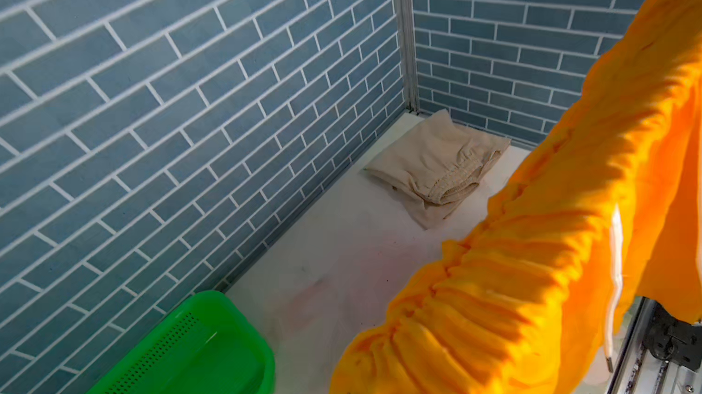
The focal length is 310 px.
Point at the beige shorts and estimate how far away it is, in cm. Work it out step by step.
Position in the image: (443, 168)
Edge pixels: (398, 201), (468, 127)
Size in the image = sqrt((468 - 398)^2 + (201 - 127)^2) = 102 px
True size ≈ 27.3 cm
Distance = focal length * true size / size in the image = 310 * 27.3 / 102 = 83.0 cm
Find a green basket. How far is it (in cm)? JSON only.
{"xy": [168, 380], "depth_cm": 62.4}
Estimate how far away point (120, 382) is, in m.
0.562
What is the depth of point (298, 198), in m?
0.854
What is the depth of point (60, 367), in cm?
54.1
